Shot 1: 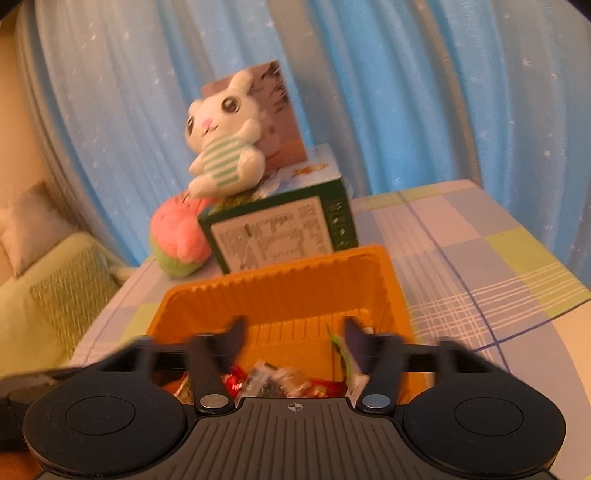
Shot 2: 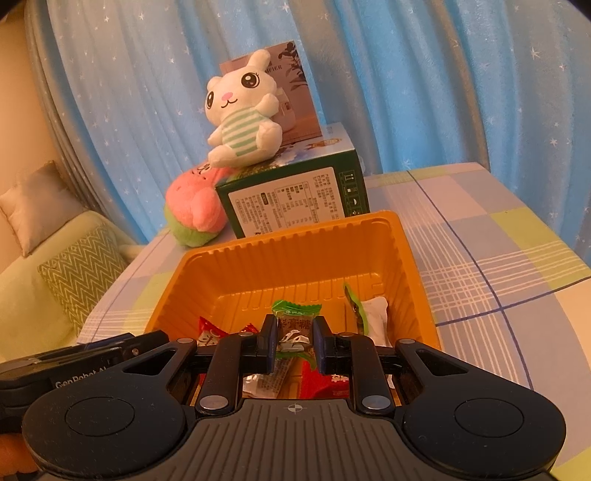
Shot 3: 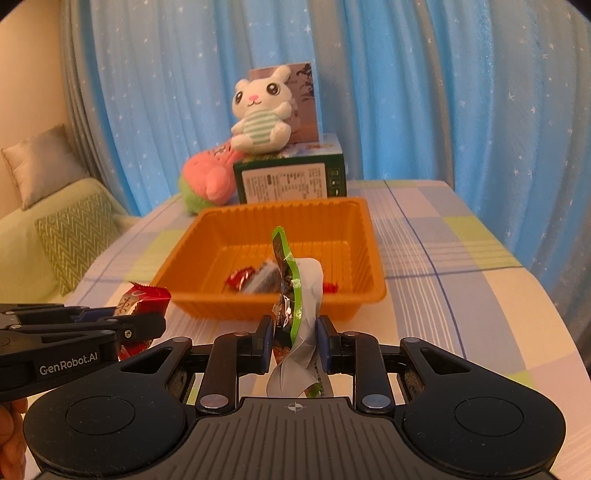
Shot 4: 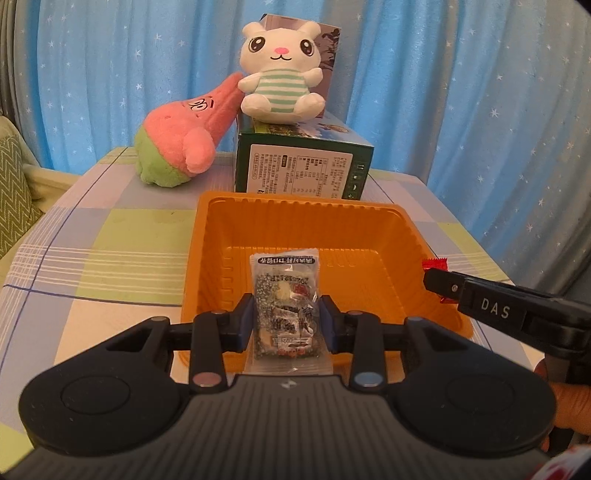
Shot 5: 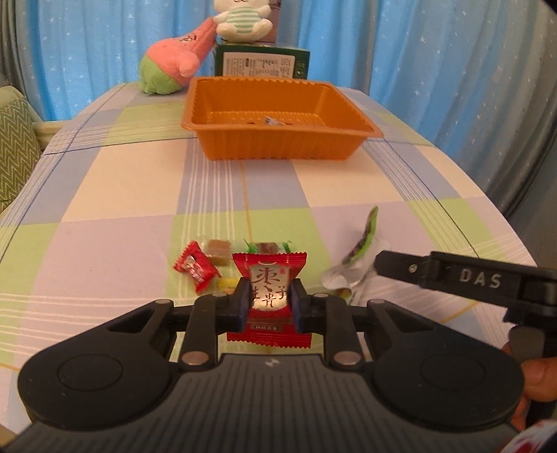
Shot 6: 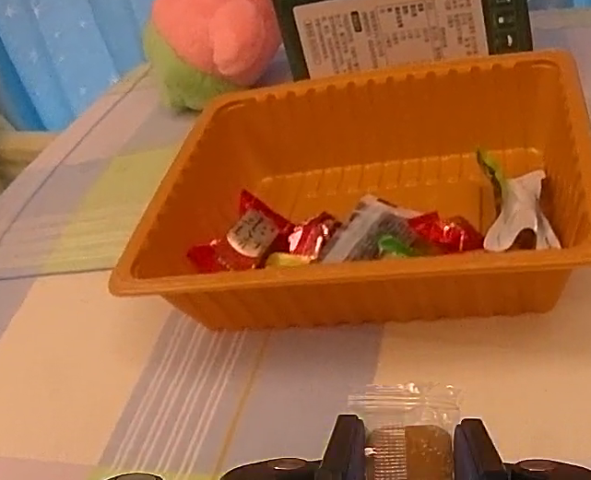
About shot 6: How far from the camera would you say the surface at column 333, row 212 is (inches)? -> Around 19.0 in
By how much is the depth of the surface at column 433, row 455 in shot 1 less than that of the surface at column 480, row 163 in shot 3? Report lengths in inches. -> 23.7 in
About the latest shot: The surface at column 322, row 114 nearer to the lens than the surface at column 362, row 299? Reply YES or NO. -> NO
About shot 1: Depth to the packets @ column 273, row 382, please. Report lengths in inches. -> Around 9.3 in
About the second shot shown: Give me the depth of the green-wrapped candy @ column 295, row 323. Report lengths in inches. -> Around 5.2 in
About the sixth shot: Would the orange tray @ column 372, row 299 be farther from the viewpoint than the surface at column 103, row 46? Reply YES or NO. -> NO
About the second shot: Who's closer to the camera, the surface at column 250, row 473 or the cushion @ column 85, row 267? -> The surface at column 250, row 473
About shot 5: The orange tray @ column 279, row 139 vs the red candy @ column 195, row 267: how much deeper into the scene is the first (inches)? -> Around 5.0 in
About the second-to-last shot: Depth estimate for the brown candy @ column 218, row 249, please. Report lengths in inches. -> Around 8.8 in
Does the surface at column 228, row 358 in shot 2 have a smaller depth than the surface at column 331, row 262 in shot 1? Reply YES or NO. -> YES
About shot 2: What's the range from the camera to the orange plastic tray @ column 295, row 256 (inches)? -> Around 12.7 in
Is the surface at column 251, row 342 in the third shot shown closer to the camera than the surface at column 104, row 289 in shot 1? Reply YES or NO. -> YES
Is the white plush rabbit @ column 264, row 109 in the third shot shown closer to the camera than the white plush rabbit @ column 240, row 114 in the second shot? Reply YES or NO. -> NO
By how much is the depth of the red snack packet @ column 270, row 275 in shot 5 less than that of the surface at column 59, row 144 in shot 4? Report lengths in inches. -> 26.2 in
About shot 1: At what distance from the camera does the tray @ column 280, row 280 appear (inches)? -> Around 11.8 in
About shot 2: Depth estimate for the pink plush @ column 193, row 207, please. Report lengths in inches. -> Around 18.0 in
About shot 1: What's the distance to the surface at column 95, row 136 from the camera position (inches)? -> Around 34.3 in
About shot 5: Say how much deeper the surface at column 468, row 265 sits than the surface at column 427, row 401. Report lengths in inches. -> Around 2.5 in
